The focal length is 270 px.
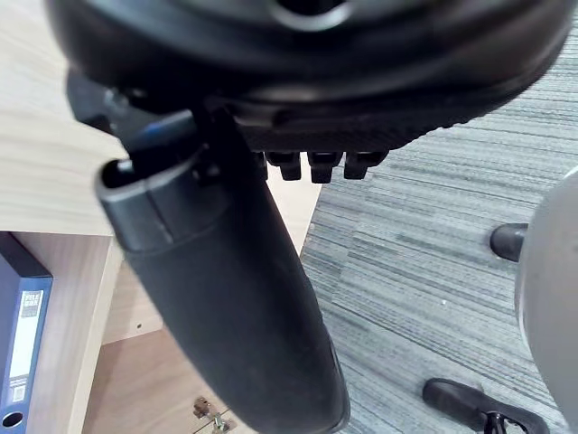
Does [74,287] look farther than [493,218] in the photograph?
No

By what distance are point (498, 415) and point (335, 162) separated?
0.60 m

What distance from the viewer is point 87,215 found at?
0.856 ft

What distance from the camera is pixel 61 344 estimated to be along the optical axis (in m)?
0.35

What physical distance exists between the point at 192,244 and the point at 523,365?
25.47 inches

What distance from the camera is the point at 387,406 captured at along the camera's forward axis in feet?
1.89

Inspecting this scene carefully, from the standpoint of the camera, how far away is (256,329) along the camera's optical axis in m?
0.06

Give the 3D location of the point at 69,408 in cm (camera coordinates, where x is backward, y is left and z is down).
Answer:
(-33.4, 28.2, 23.8)

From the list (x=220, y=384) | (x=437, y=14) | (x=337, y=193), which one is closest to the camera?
(x=437, y=14)

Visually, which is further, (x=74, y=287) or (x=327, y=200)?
(x=327, y=200)

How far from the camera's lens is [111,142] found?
258 millimetres

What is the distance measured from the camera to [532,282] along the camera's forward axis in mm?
127

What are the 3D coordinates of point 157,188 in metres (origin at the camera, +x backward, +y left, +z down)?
(-0.047, 0.023, -0.005)

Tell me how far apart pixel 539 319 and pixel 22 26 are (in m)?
0.36

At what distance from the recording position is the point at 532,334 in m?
0.12

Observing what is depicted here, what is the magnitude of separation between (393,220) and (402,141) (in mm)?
560

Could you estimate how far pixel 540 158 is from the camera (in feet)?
1.58

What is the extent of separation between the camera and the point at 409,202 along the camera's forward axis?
0.59 m

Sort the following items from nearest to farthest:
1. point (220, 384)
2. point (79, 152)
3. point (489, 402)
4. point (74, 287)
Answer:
point (220, 384), point (79, 152), point (74, 287), point (489, 402)

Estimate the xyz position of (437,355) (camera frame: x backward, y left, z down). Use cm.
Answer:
(-53.9, -28.3, 27.2)

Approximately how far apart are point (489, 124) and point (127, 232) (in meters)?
0.65

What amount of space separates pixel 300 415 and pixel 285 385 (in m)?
0.01

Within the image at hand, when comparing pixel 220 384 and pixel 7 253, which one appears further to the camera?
pixel 7 253
